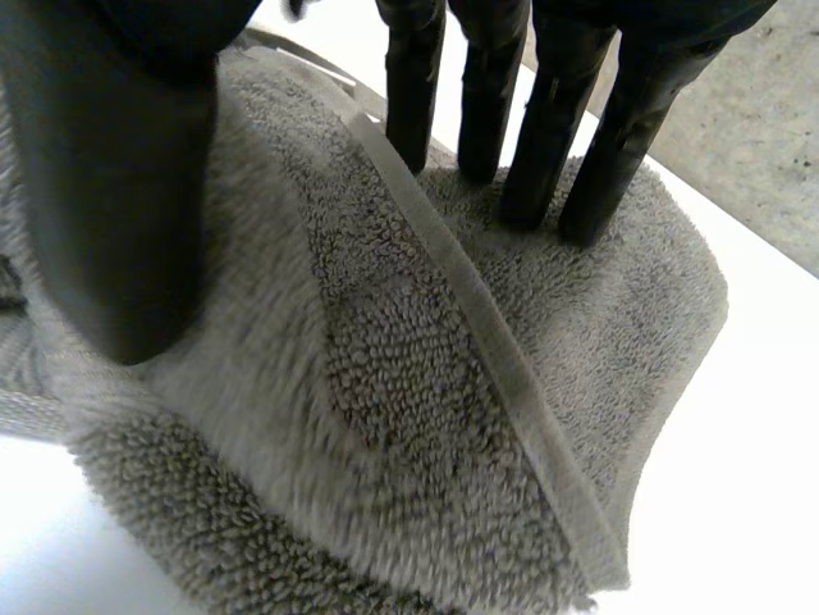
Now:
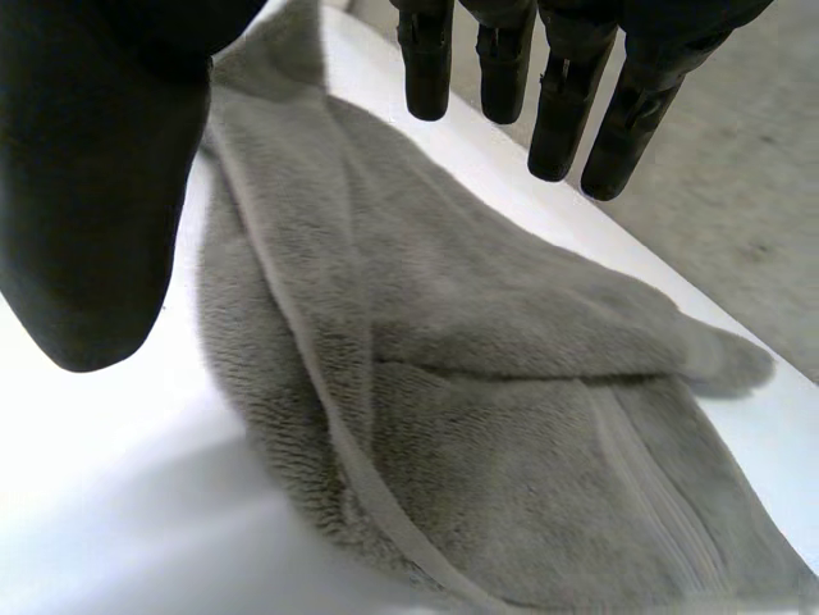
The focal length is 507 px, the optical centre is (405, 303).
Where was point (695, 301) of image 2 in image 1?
[730, 229]
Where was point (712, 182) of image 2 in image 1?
[747, 92]
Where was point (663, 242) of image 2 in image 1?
[690, 166]
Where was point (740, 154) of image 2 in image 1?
[782, 54]
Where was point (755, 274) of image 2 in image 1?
[798, 194]
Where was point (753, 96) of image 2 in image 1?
out of view
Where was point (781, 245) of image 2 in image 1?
out of view
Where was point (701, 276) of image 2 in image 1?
[735, 200]
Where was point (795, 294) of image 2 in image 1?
out of view
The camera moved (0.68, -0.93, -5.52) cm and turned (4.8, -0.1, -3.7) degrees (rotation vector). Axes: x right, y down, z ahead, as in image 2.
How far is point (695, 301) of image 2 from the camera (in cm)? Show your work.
In image 1: (730, 229)
Lens distortion: small
Without the rotation = (730, 229) rotated by (-4.8, 0.1, 3.7) degrees = (732, 293)
Parallax in x = 732 − 695 = 37 px
Pixels from centre = 732 − 405 = 327 px
Depth = (focal length × move right − pixels from centre × move ahead) ÷ parallax = (507 × 0.68 − 327 × (-5.52)) ÷ 37 = (344.76 − (-1805.04)) ÷ 37 = 2149.8 ÷ 37 = 58.1 cm
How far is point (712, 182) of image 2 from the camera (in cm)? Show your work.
In image 1: (747, 92)
Lens distortion: small
Without the rotation = (747, 92) rotated by (-4.8, 0.1, 3.7) degrees = (750, 162)
Parallax in x = 750 − 712 = 38 px
Pixels from centre = 750 − 405 = 345 px
Depth = (focal length × move right − pixels from centre × move ahead) ÷ parallax = (507 × 0.68 − 345 × (-5.52)) ÷ 38 = (344.76 − (-1904.4)) ÷ 38 = 2249.16 ÷ 38 = 59.2 cm
